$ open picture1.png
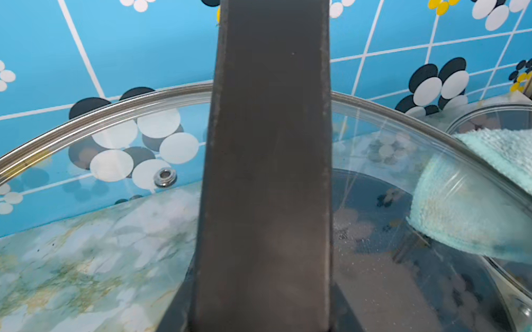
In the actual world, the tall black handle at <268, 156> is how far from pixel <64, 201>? About 509 mm.
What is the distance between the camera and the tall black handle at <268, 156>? About 92 mm.
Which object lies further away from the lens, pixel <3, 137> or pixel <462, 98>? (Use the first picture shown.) Pixel <462, 98>.
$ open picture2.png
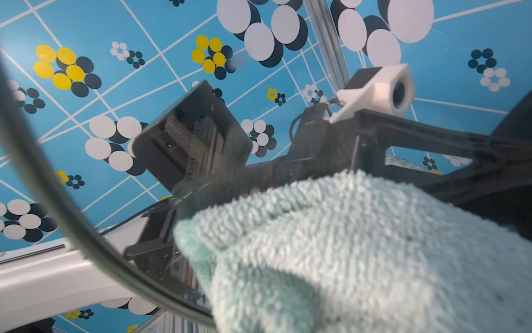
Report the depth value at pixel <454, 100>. About 400 mm.
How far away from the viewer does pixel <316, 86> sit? About 656 mm.
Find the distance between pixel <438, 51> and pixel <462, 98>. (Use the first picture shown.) About 148 mm.
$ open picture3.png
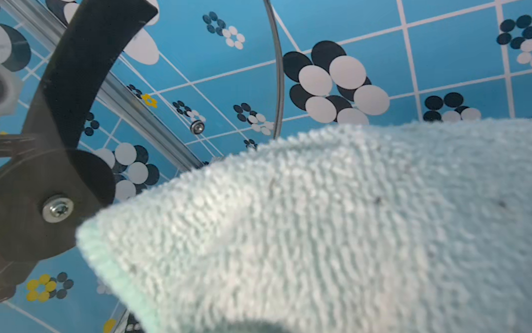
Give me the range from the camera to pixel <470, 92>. About 429 mm.
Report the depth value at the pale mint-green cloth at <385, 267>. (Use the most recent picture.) About 57 mm.
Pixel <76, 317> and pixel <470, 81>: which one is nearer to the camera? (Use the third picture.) Pixel <470, 81>.
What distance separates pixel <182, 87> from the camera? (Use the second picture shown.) About 556 mm.
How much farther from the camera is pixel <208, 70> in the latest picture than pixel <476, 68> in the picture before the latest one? 254 mm.
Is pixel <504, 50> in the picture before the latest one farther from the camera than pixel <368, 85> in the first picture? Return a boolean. False
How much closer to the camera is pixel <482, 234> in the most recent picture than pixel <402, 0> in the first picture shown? 414 mm.
